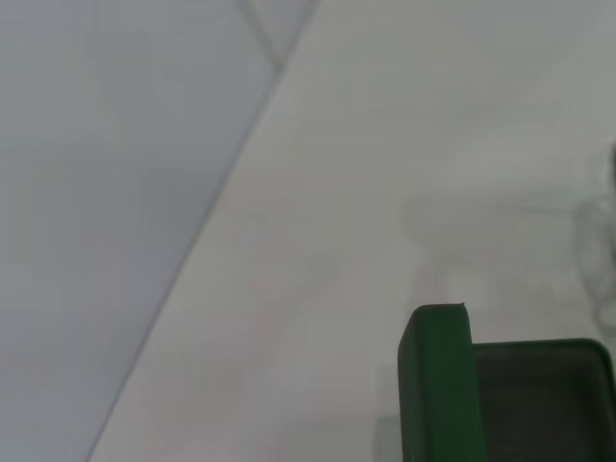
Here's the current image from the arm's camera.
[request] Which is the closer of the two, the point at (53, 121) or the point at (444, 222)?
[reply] The nearer one is the point at (53, 121).
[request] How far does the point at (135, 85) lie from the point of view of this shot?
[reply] I'd estimate 37.2 cm.
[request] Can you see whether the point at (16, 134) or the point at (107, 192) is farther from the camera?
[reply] The point at (107, 192) is further.
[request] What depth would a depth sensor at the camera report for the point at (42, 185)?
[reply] Depth: 32.8 cm.
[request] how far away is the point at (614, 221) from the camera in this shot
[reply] Around 33.5 cm.
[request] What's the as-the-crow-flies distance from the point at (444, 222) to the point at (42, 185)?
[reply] ~24.1 cm
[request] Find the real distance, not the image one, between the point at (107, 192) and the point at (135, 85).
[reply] 7.0 cm or so.
